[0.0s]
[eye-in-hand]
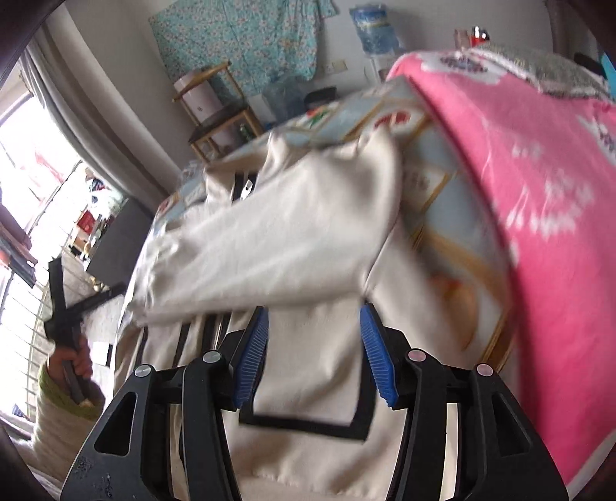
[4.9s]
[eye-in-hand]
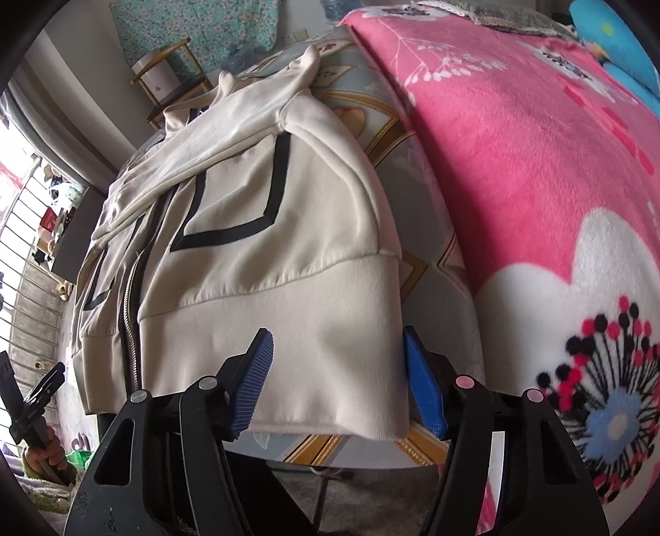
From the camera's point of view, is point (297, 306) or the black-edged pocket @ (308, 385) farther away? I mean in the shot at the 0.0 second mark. point (297, 306)
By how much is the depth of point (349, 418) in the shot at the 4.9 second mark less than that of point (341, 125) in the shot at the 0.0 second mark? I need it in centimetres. 25.5 centimeters
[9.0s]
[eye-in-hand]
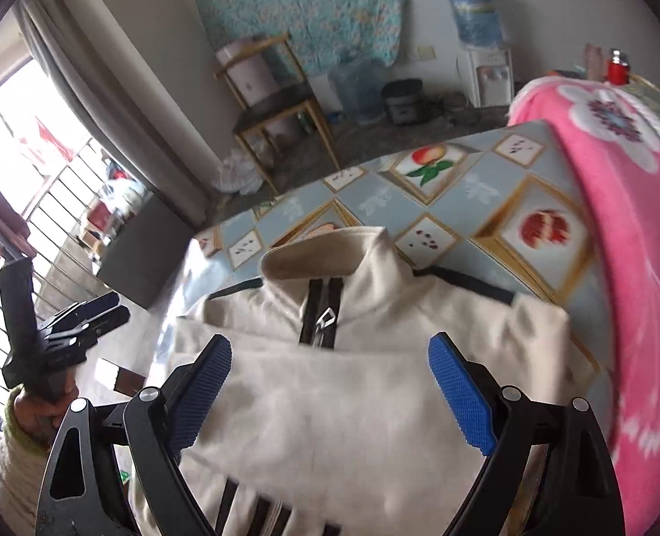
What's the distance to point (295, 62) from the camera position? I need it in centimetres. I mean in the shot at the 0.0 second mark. around 134.8 centimeters
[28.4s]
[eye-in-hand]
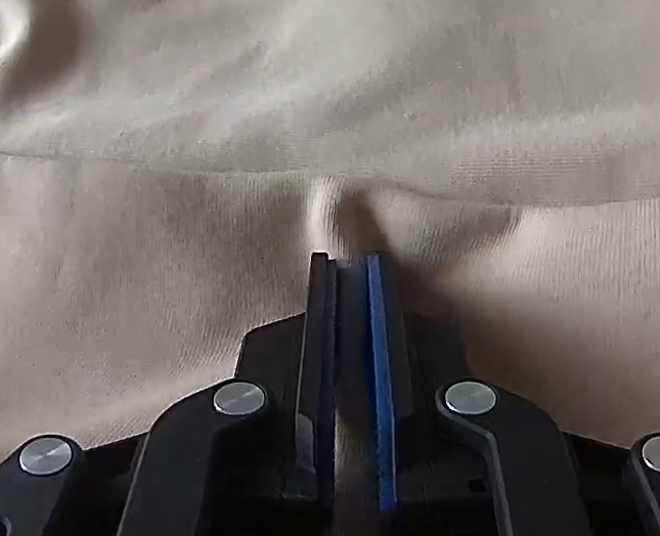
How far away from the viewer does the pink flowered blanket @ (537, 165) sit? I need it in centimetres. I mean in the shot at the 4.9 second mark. around 12.5 centimeters
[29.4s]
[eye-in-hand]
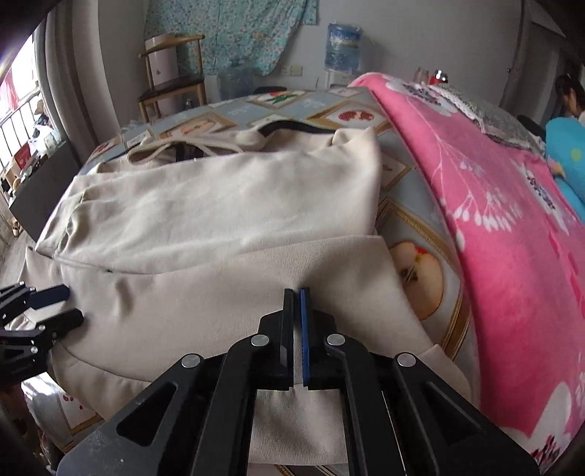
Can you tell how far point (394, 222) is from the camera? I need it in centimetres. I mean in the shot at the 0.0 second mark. around 19.3 centimeters
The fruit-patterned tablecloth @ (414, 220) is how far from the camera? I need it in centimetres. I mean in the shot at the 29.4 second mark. around 20.2 centimeters
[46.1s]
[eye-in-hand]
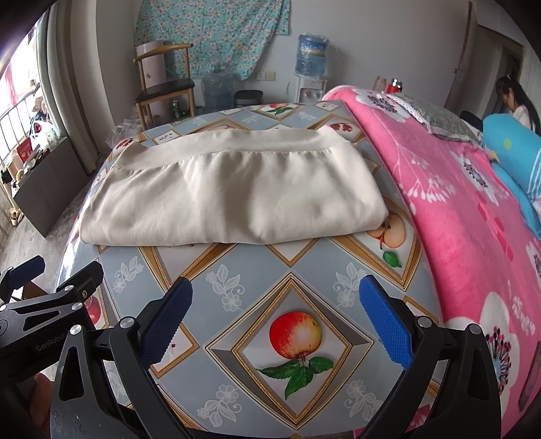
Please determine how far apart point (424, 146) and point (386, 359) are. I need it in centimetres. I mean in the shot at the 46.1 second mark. around 56.8 centimeters
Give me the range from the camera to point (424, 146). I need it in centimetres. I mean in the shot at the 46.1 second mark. around 46.5 centimeters
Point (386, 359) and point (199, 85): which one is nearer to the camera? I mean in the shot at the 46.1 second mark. point (386, 359)
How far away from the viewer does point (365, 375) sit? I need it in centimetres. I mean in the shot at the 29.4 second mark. around 6.0 centimeters
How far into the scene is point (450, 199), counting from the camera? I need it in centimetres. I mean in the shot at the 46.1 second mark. around 31.7 centimeters
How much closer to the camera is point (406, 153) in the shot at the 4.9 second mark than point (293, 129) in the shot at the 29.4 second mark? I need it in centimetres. 11.7 centimeters
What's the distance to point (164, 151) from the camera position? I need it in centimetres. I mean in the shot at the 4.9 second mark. around 30.9 centimeters
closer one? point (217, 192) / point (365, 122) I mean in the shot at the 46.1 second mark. point (217, 192)
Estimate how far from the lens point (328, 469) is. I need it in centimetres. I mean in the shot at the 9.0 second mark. around 18.0 centimeters
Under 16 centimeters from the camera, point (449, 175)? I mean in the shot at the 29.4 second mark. no
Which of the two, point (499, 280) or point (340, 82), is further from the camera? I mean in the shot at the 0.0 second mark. point (340, 82)
